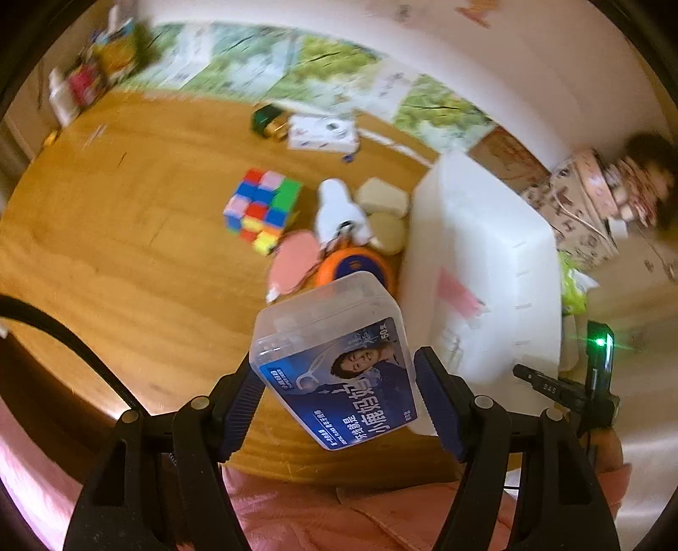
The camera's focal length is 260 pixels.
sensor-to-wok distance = not in frame
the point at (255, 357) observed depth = 9.3 centimetres
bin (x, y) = (479, 237)
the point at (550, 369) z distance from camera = 25.6 centimetres
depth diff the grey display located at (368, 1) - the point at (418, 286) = no grey display in view
